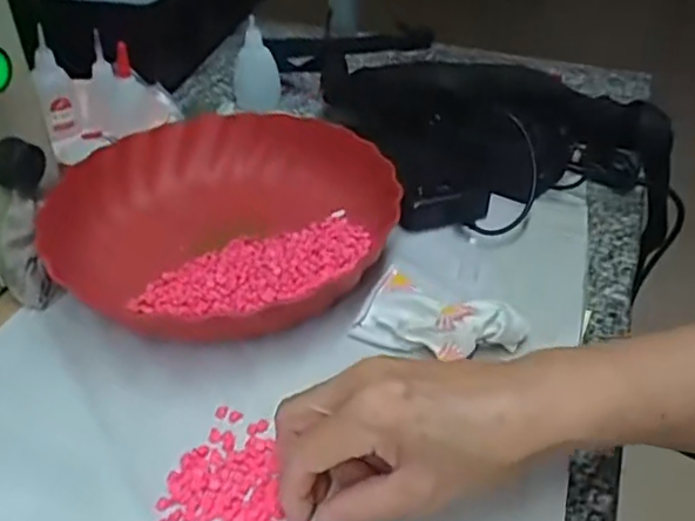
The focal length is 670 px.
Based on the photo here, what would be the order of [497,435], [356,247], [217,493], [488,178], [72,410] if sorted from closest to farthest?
[497,435]
[217,493]
[72,410]
[356,247]
[488,178]

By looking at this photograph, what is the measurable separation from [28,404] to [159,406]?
7.7 centimetres

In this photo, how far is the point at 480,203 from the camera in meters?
0.541

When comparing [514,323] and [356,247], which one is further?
[356,247]

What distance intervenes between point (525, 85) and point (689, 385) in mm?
361

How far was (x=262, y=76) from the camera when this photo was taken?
0.691 meters

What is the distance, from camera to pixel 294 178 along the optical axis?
0.567 m

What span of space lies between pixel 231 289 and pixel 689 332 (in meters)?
0.278

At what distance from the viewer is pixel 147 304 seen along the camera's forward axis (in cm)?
44.6

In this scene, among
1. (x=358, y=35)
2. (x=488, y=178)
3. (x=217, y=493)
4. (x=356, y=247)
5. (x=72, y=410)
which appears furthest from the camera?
(x=358, y=35)

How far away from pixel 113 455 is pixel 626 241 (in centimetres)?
40.5

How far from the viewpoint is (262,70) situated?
0.686 metres

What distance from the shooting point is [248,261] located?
481 millimetres

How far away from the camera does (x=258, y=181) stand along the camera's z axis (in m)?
0.575

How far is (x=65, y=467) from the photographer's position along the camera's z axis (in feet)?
1.178

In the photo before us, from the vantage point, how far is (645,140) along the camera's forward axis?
59.3 cm

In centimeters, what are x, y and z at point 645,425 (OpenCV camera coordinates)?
(13.6, 7.5, 30.8)

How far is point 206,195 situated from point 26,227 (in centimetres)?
15.8

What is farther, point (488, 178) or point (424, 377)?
point (488, 178)

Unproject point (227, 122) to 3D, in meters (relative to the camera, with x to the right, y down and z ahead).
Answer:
(-0.103, -0.118, 0.578)

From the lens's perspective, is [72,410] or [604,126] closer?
[72,410]

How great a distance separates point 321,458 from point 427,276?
0.661ft

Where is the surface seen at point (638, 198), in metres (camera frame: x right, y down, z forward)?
(0.247, -0.052, 0.574)
